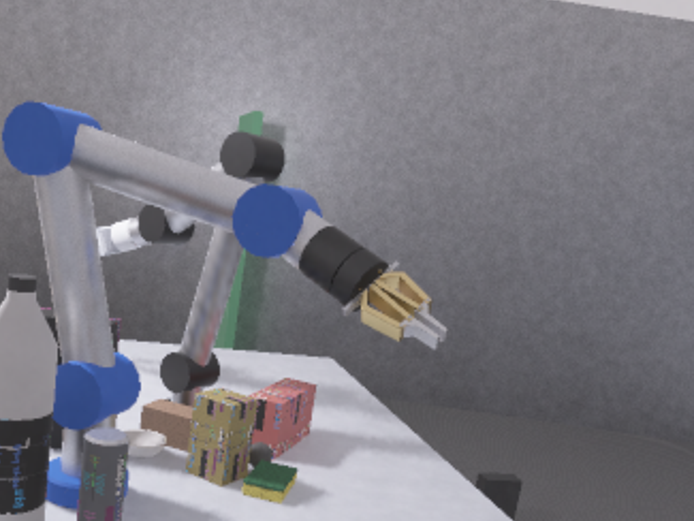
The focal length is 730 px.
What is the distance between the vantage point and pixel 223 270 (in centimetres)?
125.8

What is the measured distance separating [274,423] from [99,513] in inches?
16.52

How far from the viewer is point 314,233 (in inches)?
35.26

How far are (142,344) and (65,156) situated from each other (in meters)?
1.050

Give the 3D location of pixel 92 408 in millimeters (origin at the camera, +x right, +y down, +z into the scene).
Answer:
(-325, 188, 906)

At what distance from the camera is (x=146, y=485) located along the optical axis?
1027 millimetres

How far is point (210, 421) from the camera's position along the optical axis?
1.076 metres

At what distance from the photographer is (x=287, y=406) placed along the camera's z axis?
1.229 m

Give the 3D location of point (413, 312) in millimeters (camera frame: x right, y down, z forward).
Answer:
(76, 62, 860)

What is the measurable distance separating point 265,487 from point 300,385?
0.319m

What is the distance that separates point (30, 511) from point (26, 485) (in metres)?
0.035

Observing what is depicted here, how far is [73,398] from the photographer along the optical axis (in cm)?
91.2

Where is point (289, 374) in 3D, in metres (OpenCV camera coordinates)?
(-0.145, 0.286, 1.819)

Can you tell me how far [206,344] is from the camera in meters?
1.289

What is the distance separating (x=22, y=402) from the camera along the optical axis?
0.788m

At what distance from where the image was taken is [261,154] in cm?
120.9
